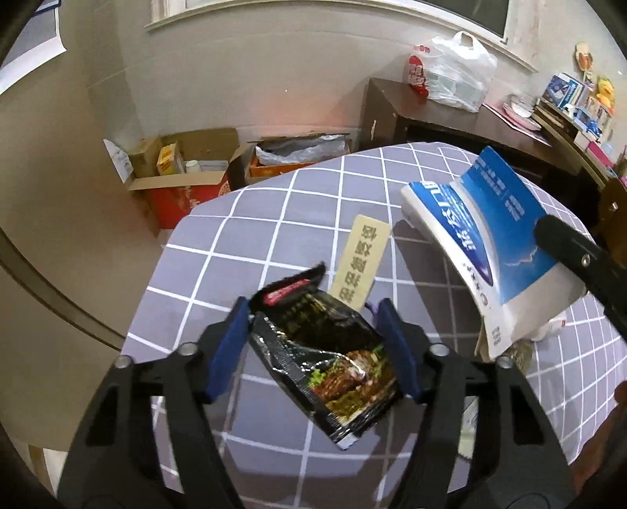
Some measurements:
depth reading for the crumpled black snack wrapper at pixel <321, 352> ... 3.7 inches.
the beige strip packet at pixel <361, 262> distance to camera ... 4.7 inches.
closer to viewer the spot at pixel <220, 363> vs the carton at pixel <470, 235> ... The spot at pixel <220, 363>.
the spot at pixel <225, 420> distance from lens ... 3.3 inches.
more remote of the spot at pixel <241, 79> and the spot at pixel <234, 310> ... The spot at pixel <241, 79>.
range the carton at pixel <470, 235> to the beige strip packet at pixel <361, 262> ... 2.6 inches.
